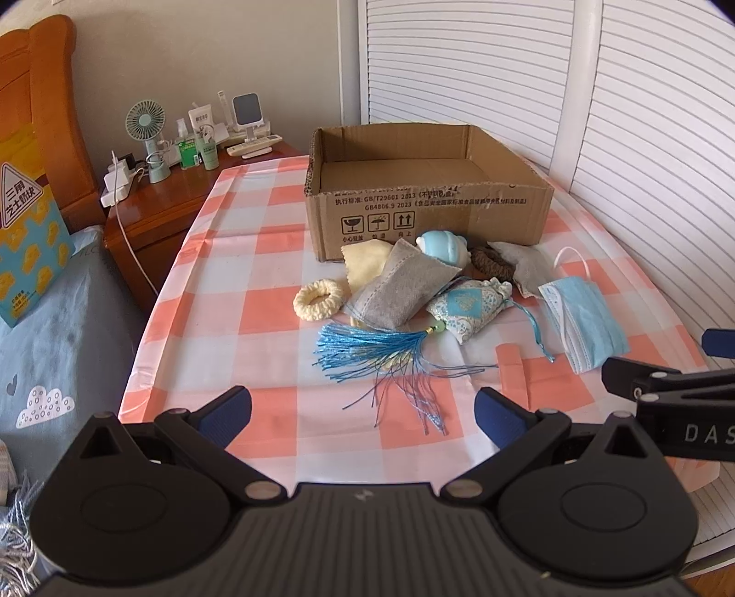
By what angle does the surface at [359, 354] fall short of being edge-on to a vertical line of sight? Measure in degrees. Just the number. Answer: 79
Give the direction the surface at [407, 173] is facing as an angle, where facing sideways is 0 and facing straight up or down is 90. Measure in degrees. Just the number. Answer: 88
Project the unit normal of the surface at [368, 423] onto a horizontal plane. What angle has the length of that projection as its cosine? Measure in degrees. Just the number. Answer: 90
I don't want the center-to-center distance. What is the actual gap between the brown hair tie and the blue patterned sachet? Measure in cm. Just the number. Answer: 1.3
